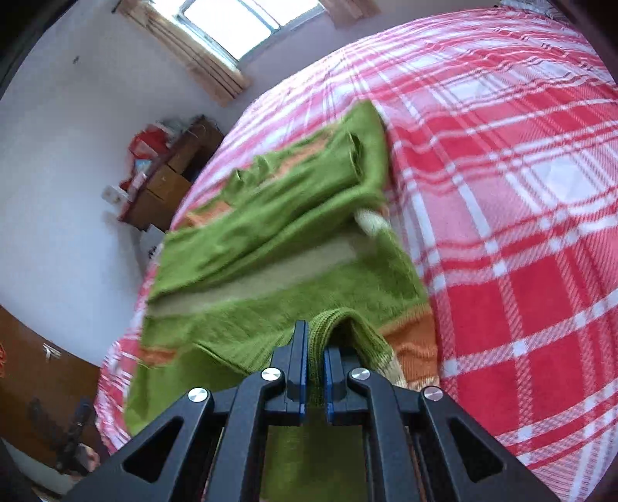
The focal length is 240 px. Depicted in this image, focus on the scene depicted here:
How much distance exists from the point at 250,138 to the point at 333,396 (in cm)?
61.1

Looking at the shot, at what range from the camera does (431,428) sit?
0.167 feet

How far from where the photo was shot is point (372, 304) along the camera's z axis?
12.5 centimetres

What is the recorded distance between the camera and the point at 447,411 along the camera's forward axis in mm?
55

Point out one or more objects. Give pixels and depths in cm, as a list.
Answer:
- sweater [278,239]: 18.4 cm

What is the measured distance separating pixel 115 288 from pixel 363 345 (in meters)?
2.086

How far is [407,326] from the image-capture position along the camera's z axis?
103mm

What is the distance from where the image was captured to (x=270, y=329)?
0.163 m

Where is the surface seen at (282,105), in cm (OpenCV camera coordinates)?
(-8.4, -45.8, 56.4)

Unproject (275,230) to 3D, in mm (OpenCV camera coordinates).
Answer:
(-30, -29, 194)

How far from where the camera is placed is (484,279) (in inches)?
3.75

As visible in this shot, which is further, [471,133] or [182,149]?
[182,149]

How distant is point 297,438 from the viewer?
0.108m

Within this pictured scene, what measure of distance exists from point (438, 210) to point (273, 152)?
28.5cm

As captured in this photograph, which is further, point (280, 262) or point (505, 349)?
point (280, 262)

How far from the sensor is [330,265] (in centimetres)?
16.0

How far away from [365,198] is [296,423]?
12.7 centimetres

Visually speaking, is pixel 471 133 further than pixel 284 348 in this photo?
Yes
